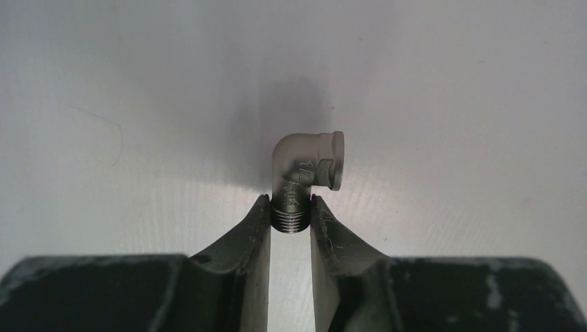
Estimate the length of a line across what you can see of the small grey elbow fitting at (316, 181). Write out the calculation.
Real size: about 3.0 cm
Edges: (272, 181), (341, 182)
Size in pixels = sqrt((341 - 272)^2 + (182 - 181)^2) = 69 px
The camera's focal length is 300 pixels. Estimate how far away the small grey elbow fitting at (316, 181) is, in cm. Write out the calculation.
Depth = focal length * real size / size in pixels = 300 * 3.0 / 69 = 13.0 cm
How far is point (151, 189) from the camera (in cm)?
14.9
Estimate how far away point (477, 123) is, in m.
0.15
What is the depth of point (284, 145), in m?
0.13
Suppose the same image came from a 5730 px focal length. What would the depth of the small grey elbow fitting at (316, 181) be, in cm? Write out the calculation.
Depth = focal length * real size / size in pixels = 5730 * 3.0 / 69 = 249.1 cm
